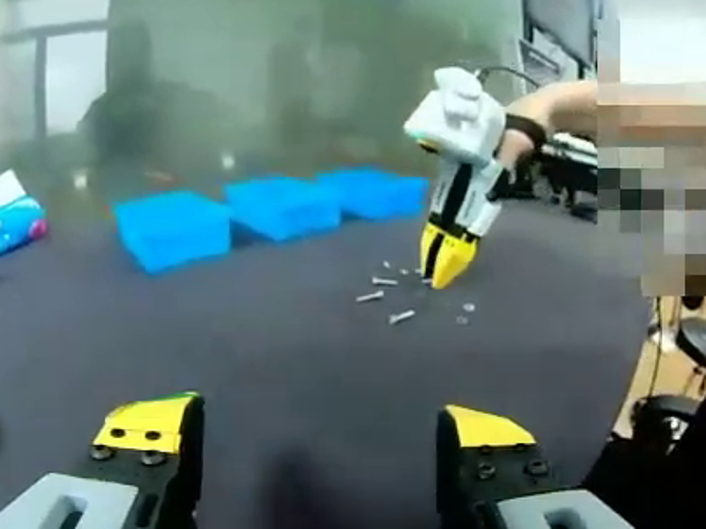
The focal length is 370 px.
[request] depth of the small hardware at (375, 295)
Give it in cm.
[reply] Roughly 34.6 cm.
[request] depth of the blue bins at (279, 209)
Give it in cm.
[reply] Roughly 45.6 cm.
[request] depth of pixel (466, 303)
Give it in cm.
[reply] Roughly 33.7 cm.
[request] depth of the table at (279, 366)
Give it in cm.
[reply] Roughly 24.3 cm.
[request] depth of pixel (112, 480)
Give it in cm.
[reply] Roughly 5.9 cm.
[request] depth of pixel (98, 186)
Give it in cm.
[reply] Roughly 53.5 cm.
